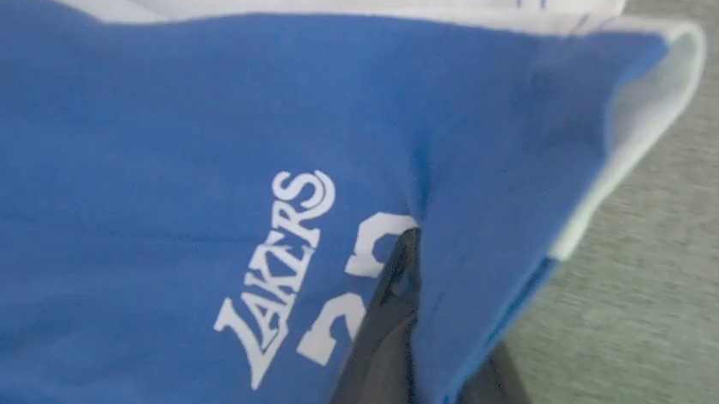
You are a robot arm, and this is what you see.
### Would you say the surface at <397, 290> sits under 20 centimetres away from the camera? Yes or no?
yes

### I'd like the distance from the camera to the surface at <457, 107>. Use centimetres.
9.3 centimetres

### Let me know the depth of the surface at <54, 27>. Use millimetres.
115 millimetres

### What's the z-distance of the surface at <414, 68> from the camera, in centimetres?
9.6 centimetres

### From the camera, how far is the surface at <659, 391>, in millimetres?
87 millimetres

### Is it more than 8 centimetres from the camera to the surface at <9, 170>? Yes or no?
yes

